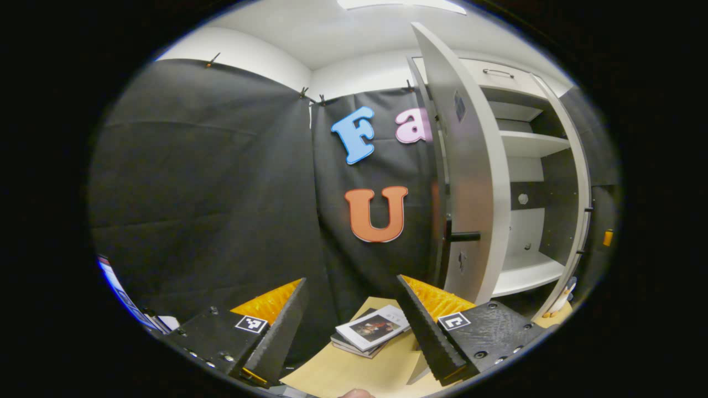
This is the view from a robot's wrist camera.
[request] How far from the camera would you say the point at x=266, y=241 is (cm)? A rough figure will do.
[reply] Approx. 65 centimetres
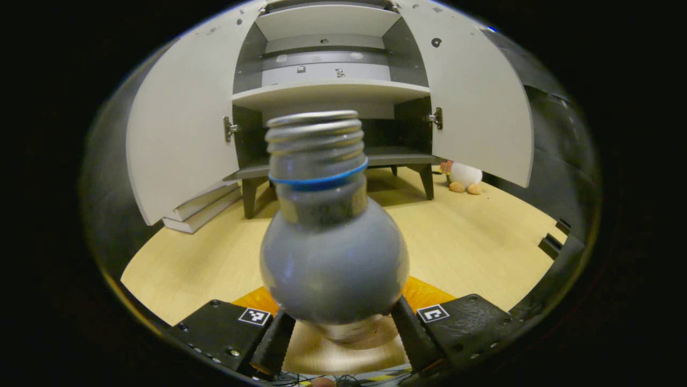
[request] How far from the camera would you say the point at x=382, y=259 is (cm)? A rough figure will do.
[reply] Approx. 6 centimetres
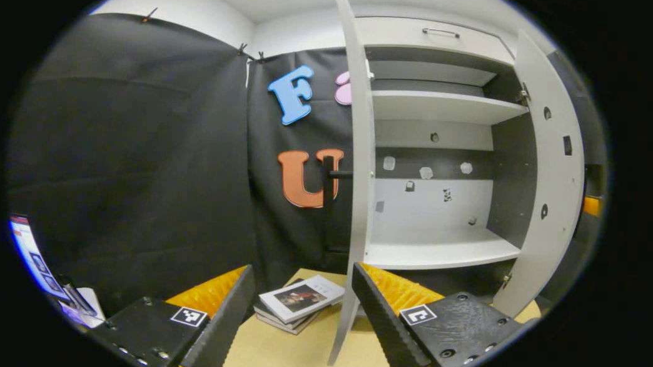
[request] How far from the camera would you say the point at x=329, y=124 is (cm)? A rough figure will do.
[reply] Approx. 94 centimetres
